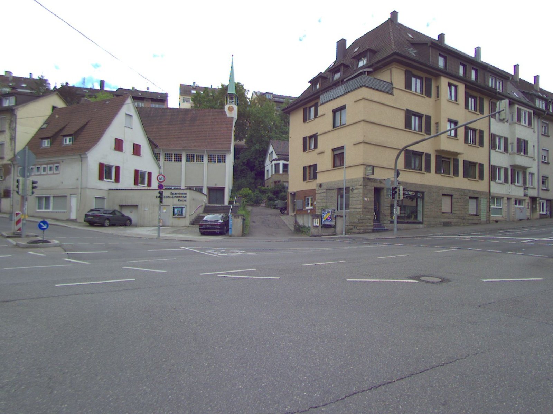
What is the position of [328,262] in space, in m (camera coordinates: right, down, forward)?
(1.45, 1.49, 9.49)

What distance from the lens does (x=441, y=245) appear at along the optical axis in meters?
13.7

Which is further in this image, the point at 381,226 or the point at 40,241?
the point at 381,226

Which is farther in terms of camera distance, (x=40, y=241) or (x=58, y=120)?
(x=58, y=120)

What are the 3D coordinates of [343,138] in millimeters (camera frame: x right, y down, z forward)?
(4995, -4957, 25814)

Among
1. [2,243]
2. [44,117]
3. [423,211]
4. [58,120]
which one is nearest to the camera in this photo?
[2,243]

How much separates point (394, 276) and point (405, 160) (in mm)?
21129

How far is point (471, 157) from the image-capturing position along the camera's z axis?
31647mm

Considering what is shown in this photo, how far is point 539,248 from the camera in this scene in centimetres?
1223

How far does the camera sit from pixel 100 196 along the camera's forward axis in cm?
3232

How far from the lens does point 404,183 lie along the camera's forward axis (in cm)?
2659

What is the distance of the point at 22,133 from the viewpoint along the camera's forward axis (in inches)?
1564

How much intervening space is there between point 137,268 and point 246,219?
21.9m

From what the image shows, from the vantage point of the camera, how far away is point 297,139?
36.5 metres

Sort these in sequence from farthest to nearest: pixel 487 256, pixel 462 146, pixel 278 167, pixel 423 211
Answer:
pixel 278 167 → pixel 462 146 → pixel 423 211 → pixel 487 256

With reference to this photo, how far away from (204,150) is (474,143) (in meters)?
33.2

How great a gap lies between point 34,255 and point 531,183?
44625 millimetres

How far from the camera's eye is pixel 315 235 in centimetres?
2068

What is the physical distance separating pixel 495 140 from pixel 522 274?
32.0 metres

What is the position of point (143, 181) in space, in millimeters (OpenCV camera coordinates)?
(-14776, -2664, 37470)

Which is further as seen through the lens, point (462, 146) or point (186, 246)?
point (462, 146)

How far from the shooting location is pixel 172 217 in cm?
3125

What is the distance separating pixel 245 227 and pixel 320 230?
626cm
